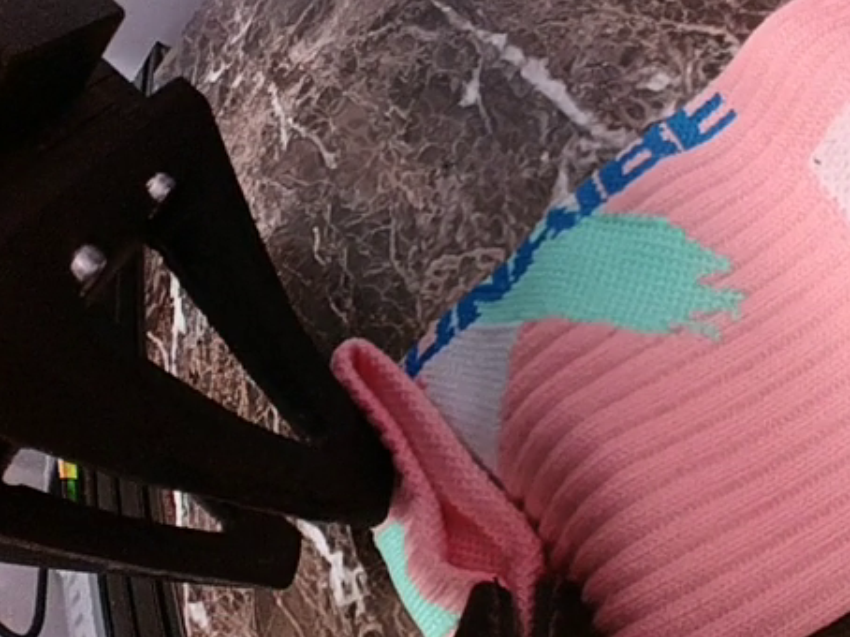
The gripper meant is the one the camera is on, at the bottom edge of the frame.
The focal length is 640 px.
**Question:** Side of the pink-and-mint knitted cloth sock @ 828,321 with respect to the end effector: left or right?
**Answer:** My answer: right.

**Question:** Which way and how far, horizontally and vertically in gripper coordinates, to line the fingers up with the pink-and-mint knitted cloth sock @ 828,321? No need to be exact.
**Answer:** Move the gripper 4cm right and 5cm up.

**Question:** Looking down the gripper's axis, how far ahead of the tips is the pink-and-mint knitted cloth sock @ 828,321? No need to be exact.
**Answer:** 1cm along the approach axis.

